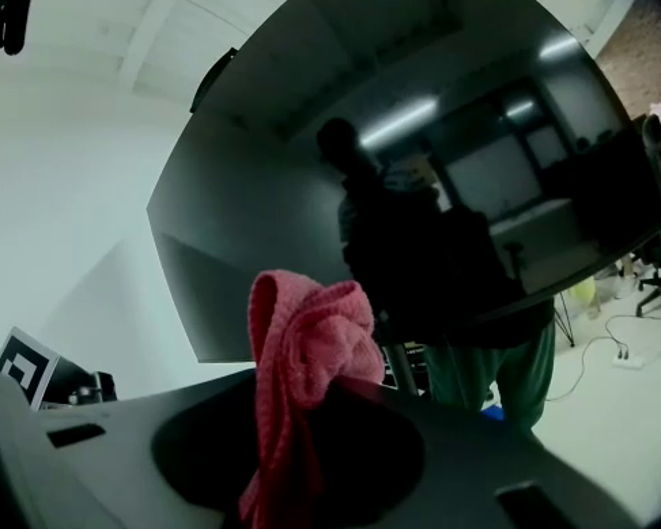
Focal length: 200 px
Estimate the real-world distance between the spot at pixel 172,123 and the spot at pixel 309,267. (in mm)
distance from the spot at pixel 172,123 to the spot at pixel 309,267 is roughly 1518mm
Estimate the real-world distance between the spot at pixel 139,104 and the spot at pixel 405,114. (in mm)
distance from the spot at pixel 139,104 to the spot at pixel 405,114 is roughly 1636mm
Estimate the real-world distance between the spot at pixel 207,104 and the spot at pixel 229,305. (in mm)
distance from the spot at pixel 207,104 to the spot at pixel 229,305 is roughly 537mm
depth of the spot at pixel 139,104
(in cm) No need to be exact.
Measured from the camera, the spot at pixel 139,104 is 76cm away.
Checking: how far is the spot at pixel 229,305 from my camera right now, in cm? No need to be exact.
In this image, the depth of the spot at pixel 229,305 is roughly 48cm.
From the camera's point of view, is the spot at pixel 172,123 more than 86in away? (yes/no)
No
